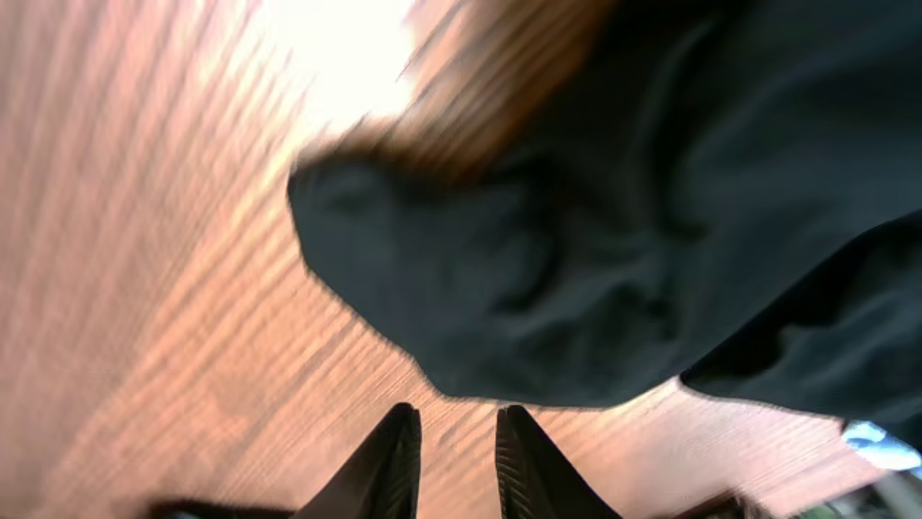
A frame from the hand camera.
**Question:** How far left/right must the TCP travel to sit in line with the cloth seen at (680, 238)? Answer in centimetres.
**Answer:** Looks like 7.6 centimetres right.

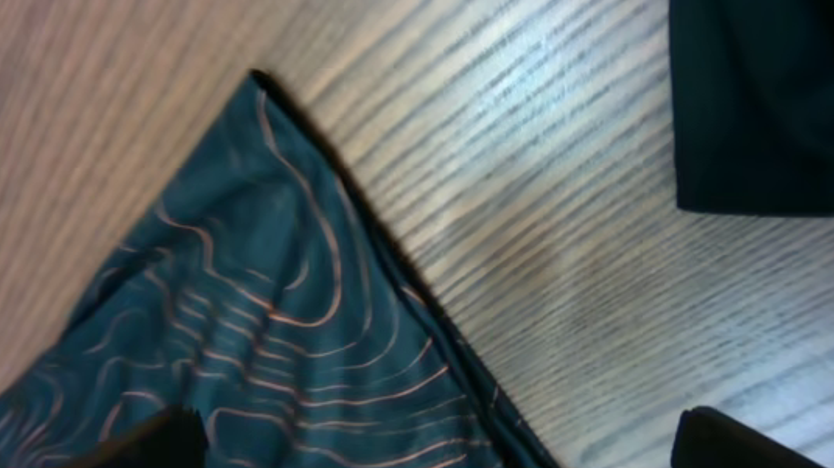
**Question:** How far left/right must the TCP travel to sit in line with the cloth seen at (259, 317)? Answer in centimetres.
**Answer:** Looks like 7.6 centimetres left.

